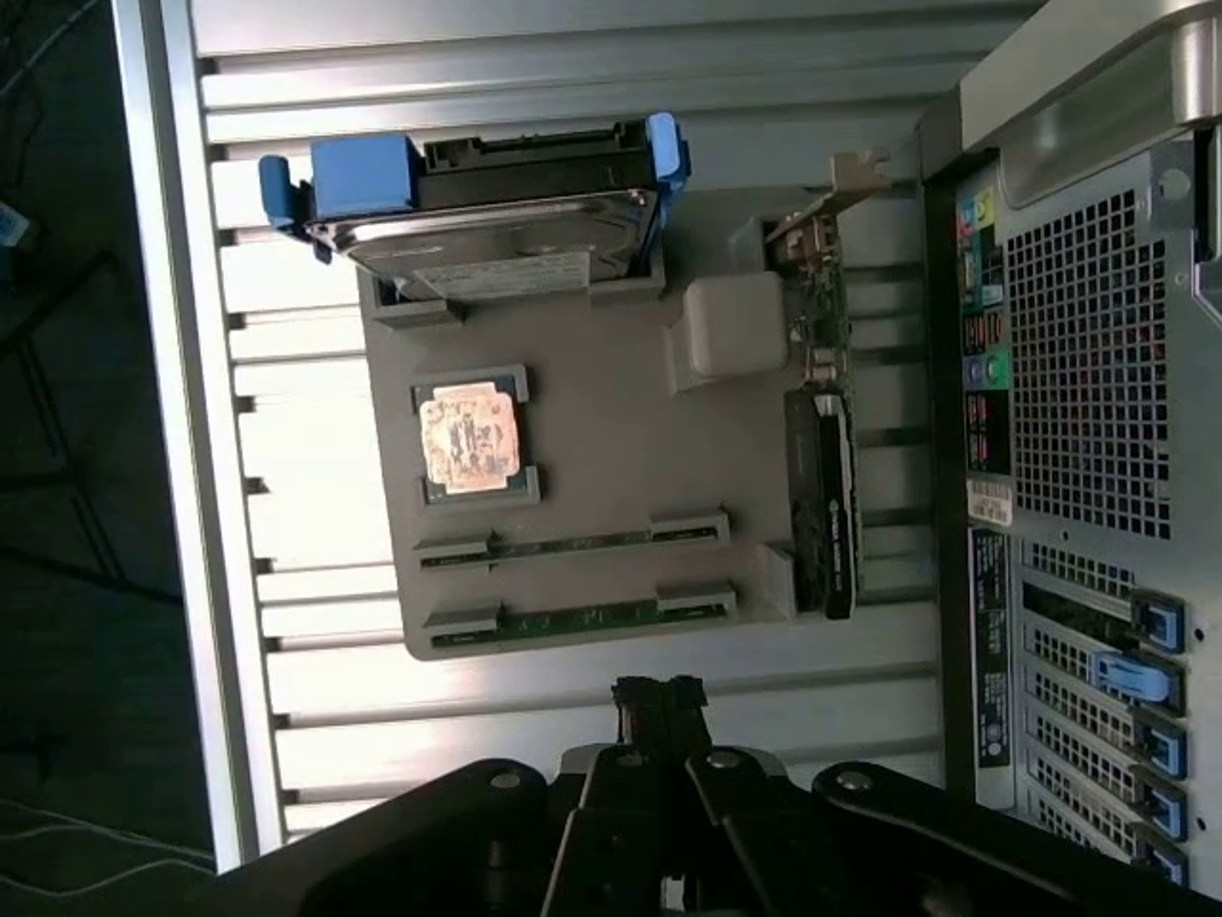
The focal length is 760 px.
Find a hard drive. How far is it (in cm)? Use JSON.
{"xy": [464, 220], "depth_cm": 21.0}
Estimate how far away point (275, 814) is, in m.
0.38
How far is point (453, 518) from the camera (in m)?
0.36
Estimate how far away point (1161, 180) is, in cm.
21.2
